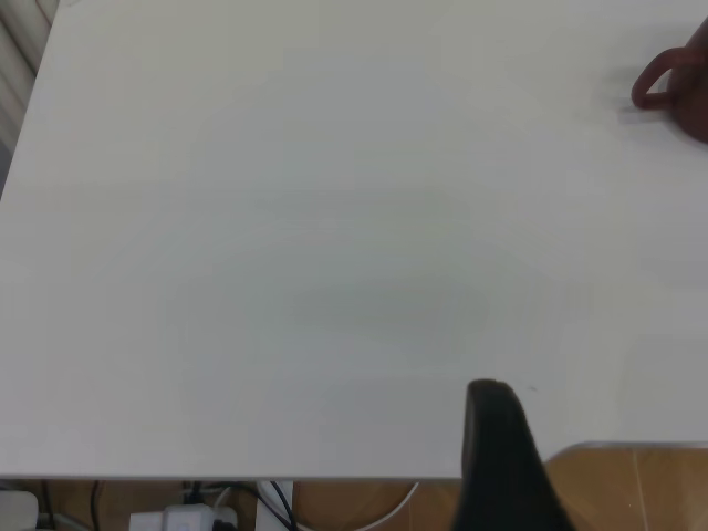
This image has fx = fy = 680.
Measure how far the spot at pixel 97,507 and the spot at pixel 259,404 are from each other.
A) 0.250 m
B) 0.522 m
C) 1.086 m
C
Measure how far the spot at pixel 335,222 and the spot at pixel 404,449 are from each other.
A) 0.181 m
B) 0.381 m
A
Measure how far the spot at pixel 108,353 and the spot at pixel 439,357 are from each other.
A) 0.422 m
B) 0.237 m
B
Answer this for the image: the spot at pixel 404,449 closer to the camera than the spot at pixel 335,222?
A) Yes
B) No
A
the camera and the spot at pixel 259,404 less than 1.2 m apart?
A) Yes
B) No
A
